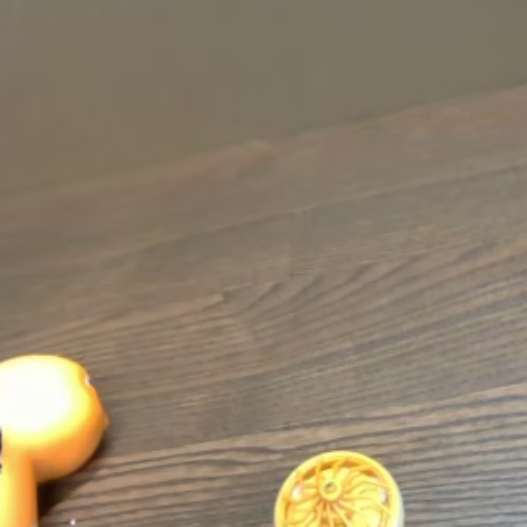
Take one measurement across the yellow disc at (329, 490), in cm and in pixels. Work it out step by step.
Actual size ≈ 4.8 cm
Opposite edges: (279, 490), (398, 490)
Apparent size = 398 - 279 = 119 px
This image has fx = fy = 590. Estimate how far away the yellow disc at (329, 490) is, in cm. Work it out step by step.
Depth = focal length · actual size / apparent size = 590 · 4.8 / 119 = 23.8 cm
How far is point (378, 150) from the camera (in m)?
0.535
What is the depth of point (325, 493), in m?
0.237
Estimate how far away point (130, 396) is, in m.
0.341
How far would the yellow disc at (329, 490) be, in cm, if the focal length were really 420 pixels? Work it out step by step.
Depth = focal length · actual size / apparent size = 420 · 4.8 / 119 = 16.9 cm
